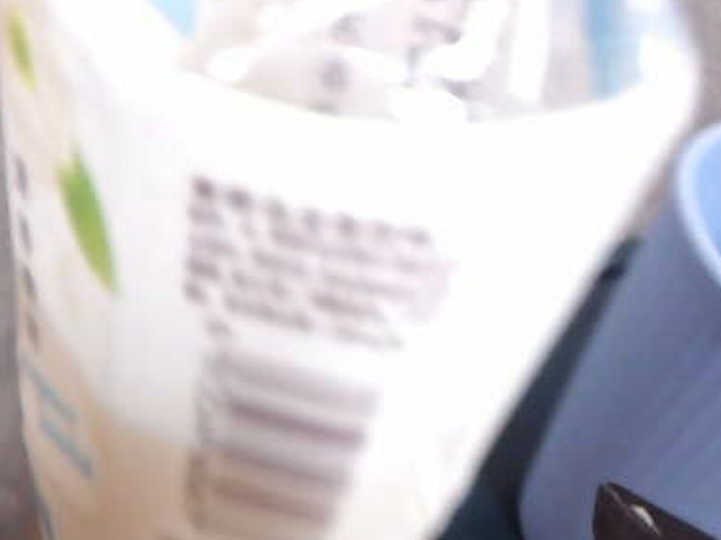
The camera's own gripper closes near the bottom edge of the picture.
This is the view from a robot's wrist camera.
Prompt: The gripper should point straight at the blue cup. How far must it move in each in-plane direction?
(a) 0.075 metres to the left, 0.003 metres up
(b) 0.075 metres to the right, 0.003 metres up
Response: b

Prompt: Please report the distance between the lens and the blue cup.
(a) 0.150 metres
(b) 0.683 metres
(c) 0.321 metres
Response: a

